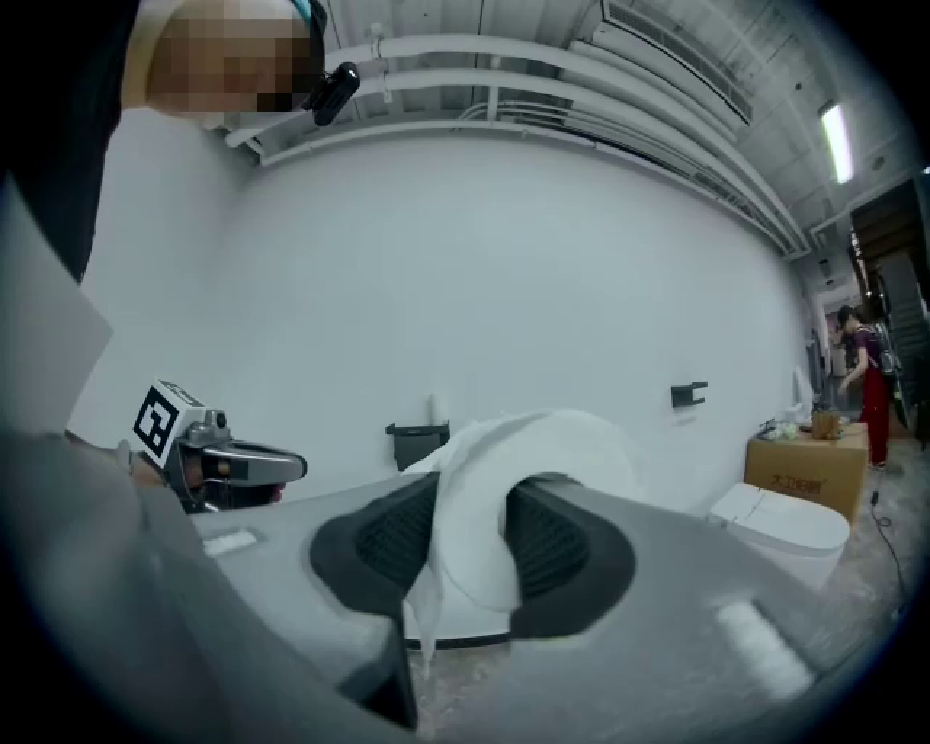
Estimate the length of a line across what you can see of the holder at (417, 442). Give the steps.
Actual size ≈ 17.2 cm
Opposite edges: (393, 448), (449, 432)
Size in pixels = sqrt((449 - 393)^2 + (448 - 432)^2) = 58 px
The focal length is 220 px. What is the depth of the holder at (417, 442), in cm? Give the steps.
Depth = focal length * actual size / size in pixels = 220 * 17.2 / 58 = 65.2 cm
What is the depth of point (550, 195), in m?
0.911
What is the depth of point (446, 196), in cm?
84.9
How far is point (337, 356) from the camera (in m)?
0.710
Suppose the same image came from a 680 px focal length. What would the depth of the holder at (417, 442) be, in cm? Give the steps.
Depth = focal length * actual size / size in pixels = 680 * 17.2 / 58 = 201.7 cm
